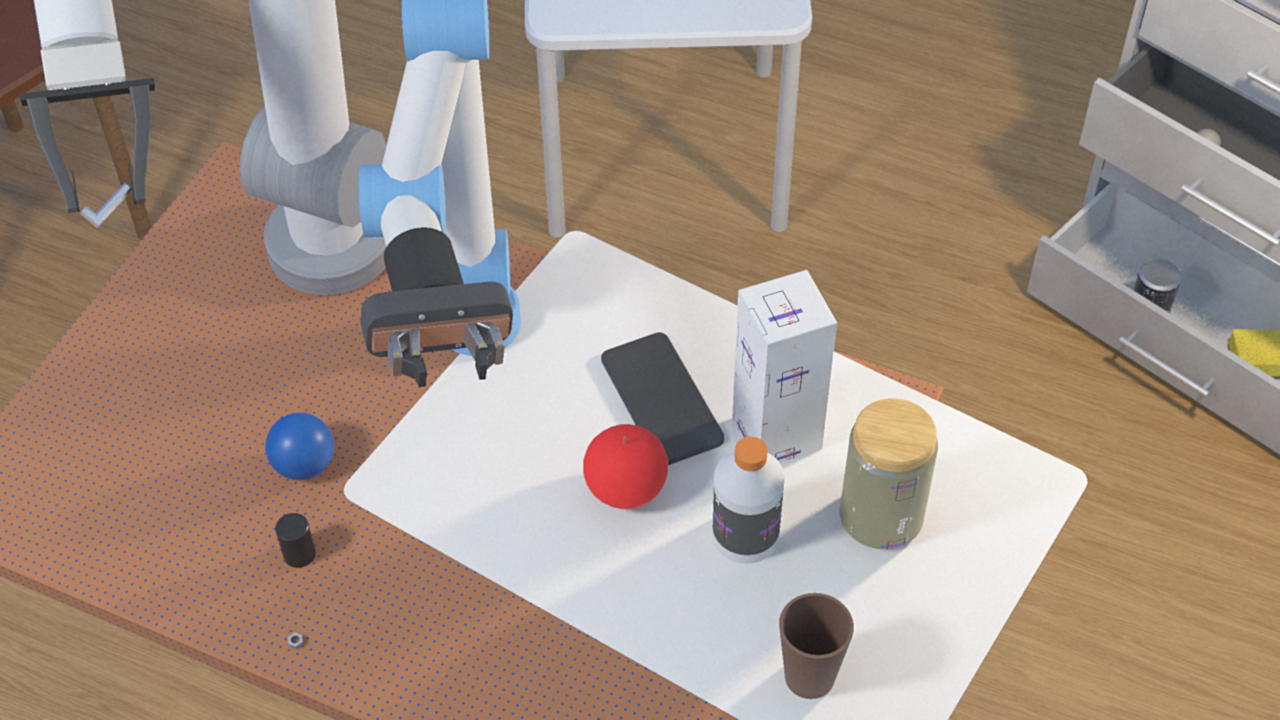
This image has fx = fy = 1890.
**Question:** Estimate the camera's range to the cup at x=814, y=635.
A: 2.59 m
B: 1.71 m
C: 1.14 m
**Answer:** B

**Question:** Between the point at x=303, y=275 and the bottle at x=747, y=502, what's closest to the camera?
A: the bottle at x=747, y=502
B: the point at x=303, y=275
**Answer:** A

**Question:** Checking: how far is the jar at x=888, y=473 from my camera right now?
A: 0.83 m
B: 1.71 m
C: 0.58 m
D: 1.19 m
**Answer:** B

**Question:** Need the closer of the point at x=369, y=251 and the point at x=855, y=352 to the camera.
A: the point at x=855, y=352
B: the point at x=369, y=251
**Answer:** B

